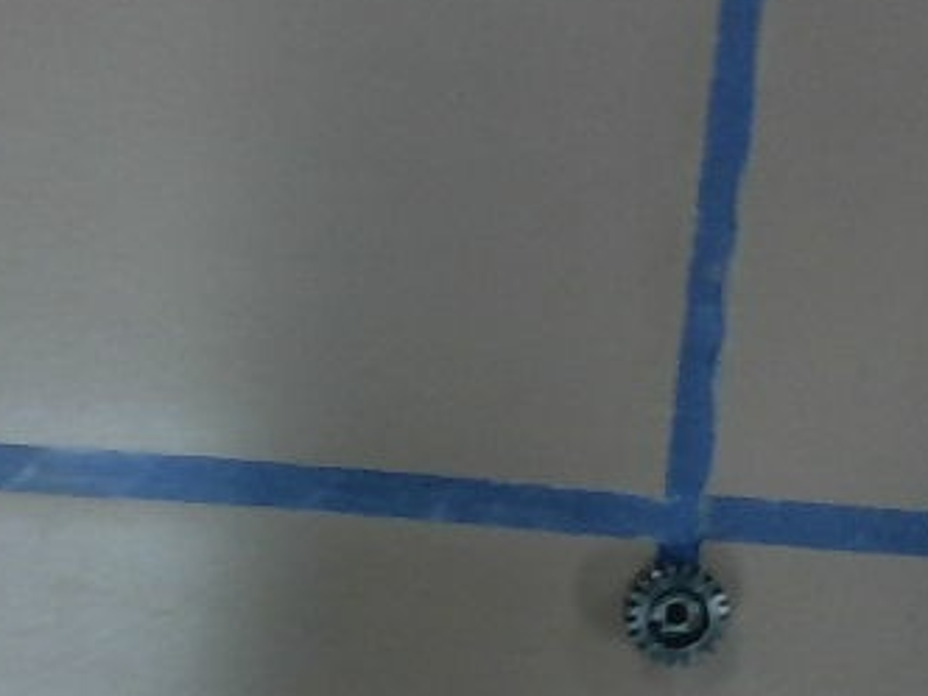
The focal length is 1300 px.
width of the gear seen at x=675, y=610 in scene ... 2.1 cm
